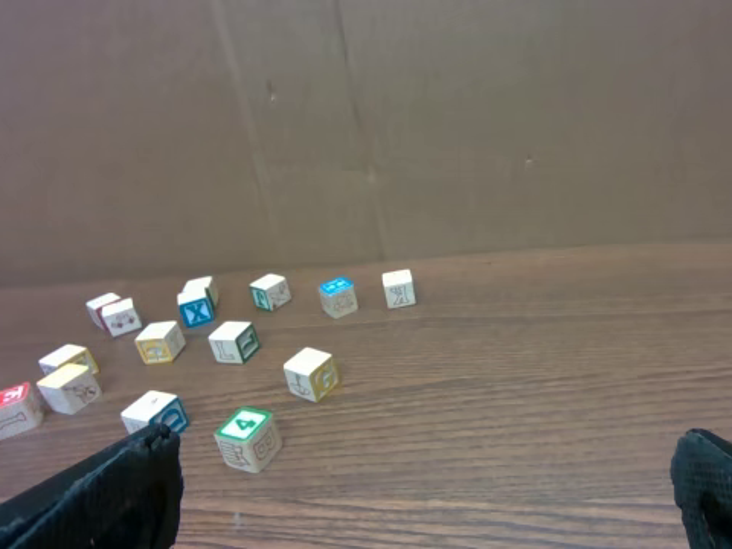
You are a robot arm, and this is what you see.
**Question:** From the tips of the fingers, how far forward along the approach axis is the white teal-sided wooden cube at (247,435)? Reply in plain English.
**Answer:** Looks like 19 centimetres.

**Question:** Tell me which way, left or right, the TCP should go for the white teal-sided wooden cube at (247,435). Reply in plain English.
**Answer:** Going by the photo, left.

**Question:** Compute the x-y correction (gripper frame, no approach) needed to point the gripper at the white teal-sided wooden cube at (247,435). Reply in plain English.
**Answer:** The gripper should go 13 centimetres left and 17 centimetres down.

